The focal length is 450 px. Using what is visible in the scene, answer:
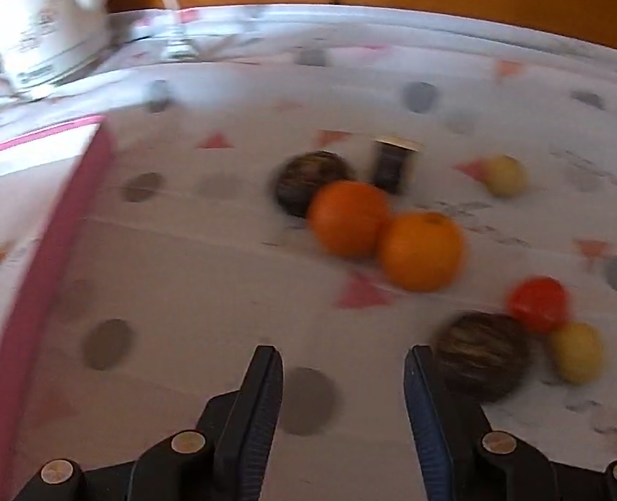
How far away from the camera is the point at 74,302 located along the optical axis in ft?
0.726

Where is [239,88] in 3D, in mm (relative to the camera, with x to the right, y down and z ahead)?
(-58, -131, 342)

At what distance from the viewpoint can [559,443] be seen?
15.0 cm

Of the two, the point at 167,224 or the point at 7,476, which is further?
the point at 167,224

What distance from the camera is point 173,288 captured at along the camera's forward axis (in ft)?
0.736

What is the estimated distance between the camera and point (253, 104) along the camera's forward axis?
13.39 inches

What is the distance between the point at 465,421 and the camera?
8.1 centimetres

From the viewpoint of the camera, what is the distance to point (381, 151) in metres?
0.244

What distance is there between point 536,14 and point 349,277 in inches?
13.75

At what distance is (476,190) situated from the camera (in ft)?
0.845

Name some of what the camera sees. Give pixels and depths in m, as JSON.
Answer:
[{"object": "pink tray", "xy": [20, 357], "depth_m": 0.184}, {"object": "dark round fruit", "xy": [486, 354], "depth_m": 0.162}]

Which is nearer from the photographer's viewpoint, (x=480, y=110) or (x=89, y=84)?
(x=480, y=110)

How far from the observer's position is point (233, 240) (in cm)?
24.4

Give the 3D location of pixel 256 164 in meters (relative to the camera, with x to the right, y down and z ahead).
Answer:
(-0.034, -0.056, 0.289)

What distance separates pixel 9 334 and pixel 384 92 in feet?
0.986

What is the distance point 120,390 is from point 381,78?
0.284 meters

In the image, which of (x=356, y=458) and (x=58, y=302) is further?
(x=58, y=302)

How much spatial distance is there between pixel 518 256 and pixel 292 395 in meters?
0.138
